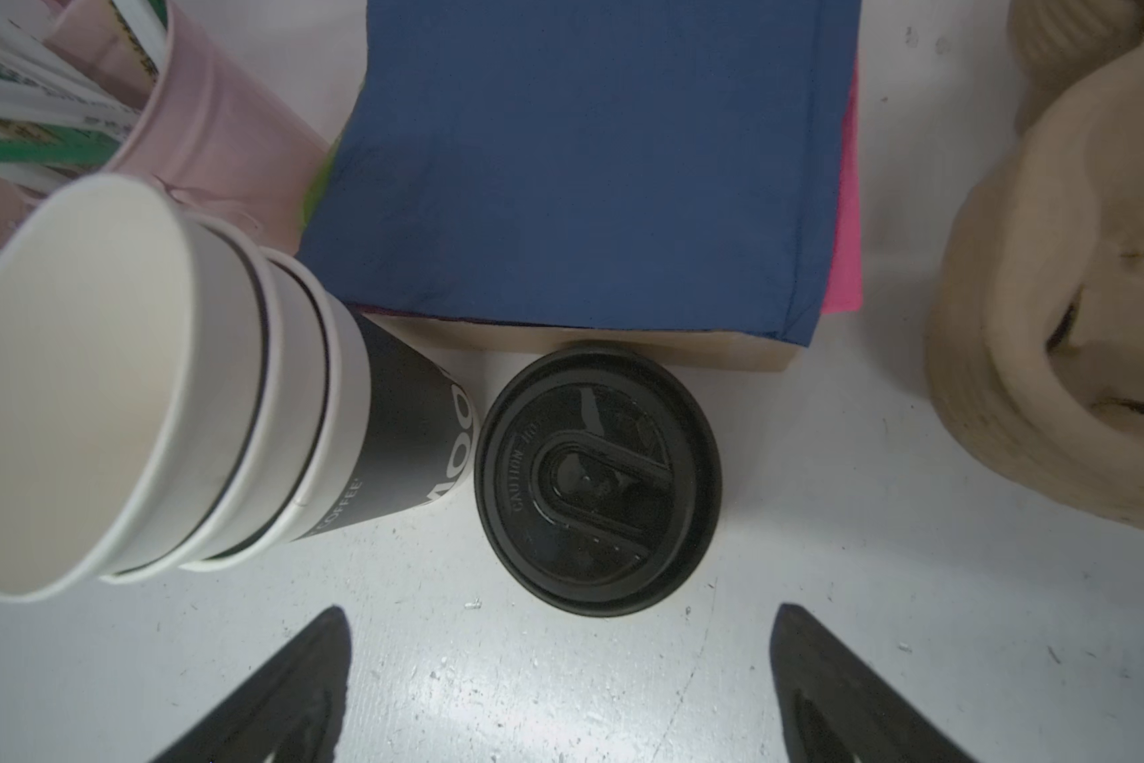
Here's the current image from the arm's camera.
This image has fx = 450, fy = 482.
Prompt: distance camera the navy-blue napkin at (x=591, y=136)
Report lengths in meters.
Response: 0.17 m

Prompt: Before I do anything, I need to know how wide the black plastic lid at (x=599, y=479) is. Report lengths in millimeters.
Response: 84 mm

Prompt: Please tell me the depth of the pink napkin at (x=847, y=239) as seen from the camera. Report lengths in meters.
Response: 0.13 m

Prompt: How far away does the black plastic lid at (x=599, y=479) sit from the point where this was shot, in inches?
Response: 6 in

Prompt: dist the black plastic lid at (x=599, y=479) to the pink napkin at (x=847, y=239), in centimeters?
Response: 10 cm

